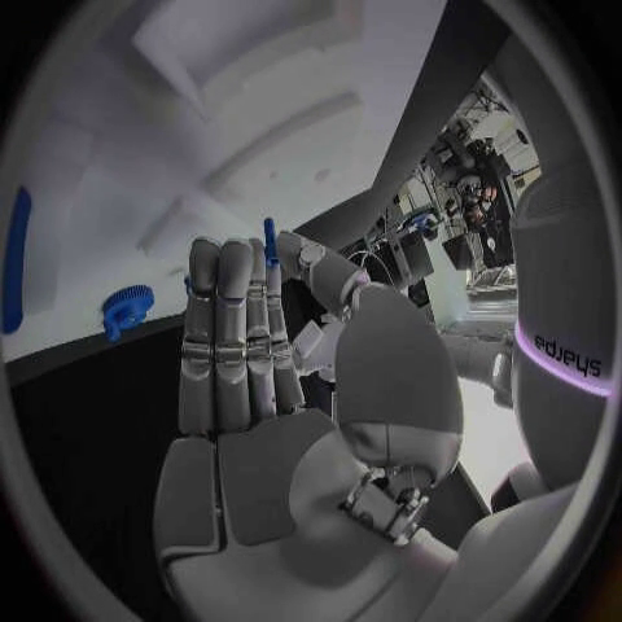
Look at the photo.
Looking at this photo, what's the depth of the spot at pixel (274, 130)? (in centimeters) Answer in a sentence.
The spot at pixel (274, 130) is at a depth of 7.9 cm.
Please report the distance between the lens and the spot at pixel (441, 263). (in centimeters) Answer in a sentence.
The spot at pixel (441, 263) has a depth from the camera of 249.6 cm.
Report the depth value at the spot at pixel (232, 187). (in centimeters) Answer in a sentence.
As far as I can tell, the spot at pixel (232, 187) is 10.3 cm from the camera.
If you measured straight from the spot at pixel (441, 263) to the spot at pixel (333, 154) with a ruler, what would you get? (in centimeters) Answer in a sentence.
From the spot at pixel (441, 263) to the spot at pixel (333, 154) it is 336.1 cm.
